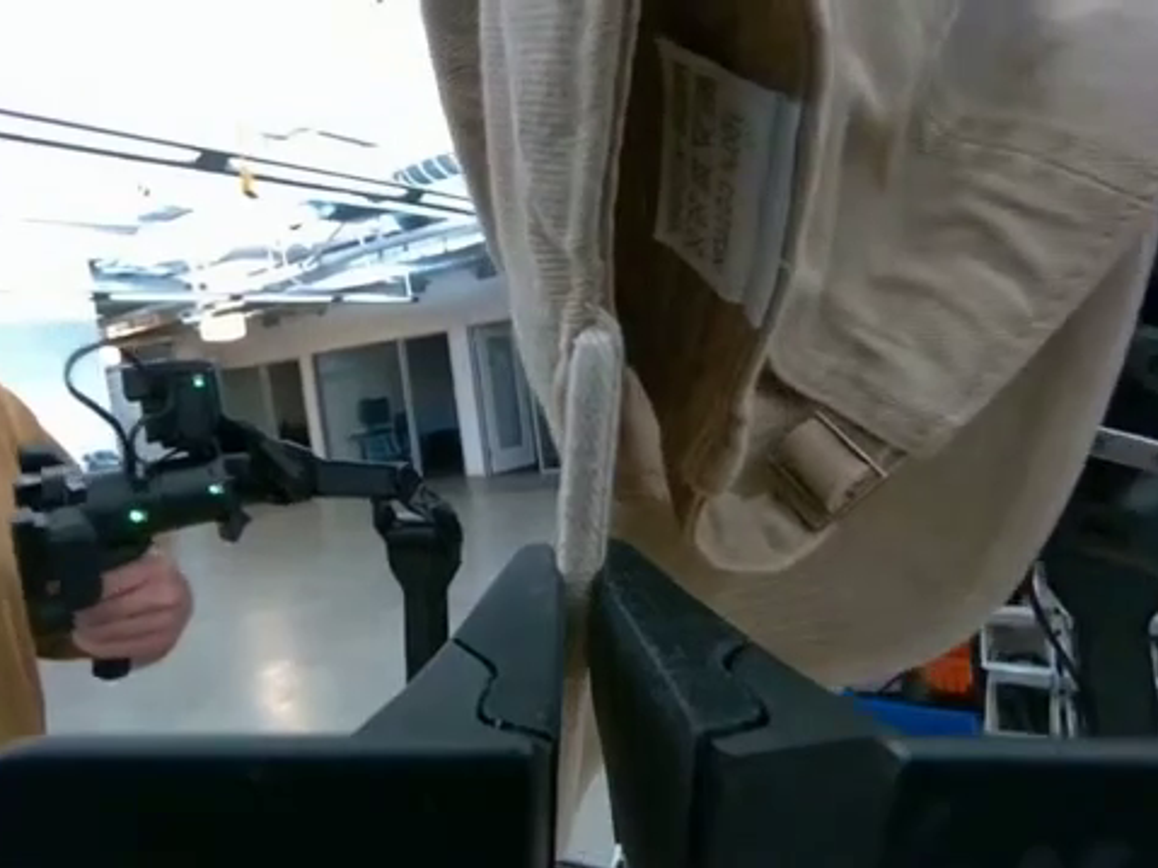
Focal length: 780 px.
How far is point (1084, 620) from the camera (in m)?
0.554
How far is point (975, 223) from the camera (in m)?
0.139
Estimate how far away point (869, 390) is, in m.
0.150
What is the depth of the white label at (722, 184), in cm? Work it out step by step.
Real size ≈ 2.1 cm
Edge pixels: (661, 184), (792, 186)
Size in the image = √((792 - 661)² + (186 - 184)²) = 131 px
Distance from the camera = focal length × real size / size in the image = 780 × 2.1 / 131 = 12.5 cm
